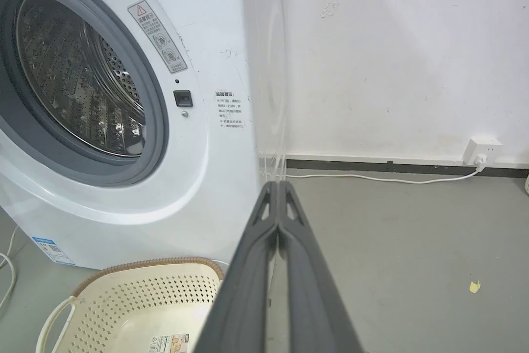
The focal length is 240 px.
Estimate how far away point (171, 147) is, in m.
0.37
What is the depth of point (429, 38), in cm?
67.1
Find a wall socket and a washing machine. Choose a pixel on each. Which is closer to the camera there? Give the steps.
Wall socket: at (485, 146), depth ≈ 80.2 cm
Washing machine: at (87, 178), depth ≈ 44.6 cm
Comparison: 44.6 < 80.2
Closer: washing machine
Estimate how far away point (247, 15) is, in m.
0.25
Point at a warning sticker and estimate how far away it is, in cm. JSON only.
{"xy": [152, 26], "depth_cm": 27.5}
